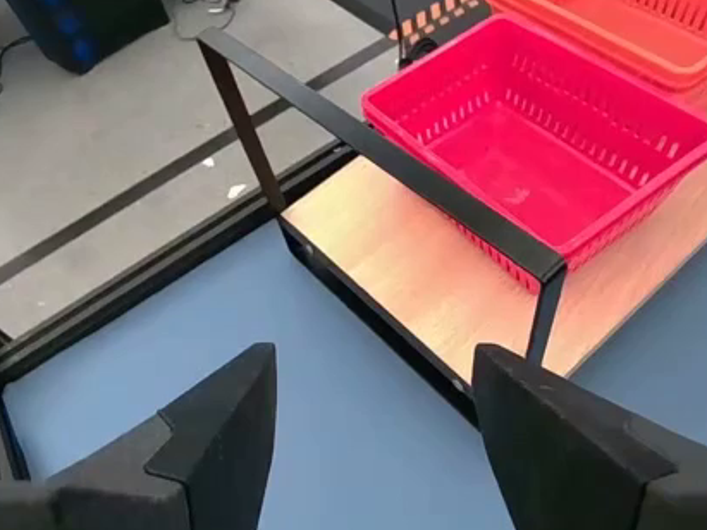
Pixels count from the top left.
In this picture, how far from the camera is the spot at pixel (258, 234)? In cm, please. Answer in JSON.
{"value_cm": 42.4}
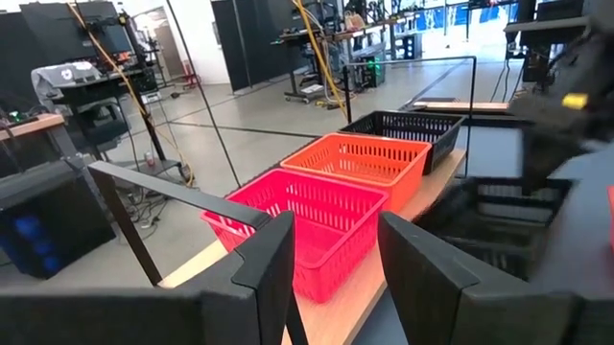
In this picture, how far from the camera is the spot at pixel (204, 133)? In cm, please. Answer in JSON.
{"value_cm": 373.2}
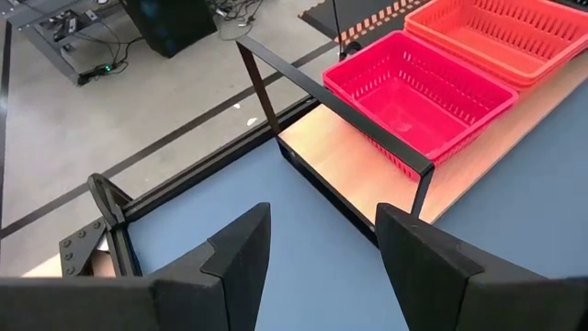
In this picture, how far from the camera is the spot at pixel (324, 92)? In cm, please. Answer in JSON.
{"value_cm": 20.5}
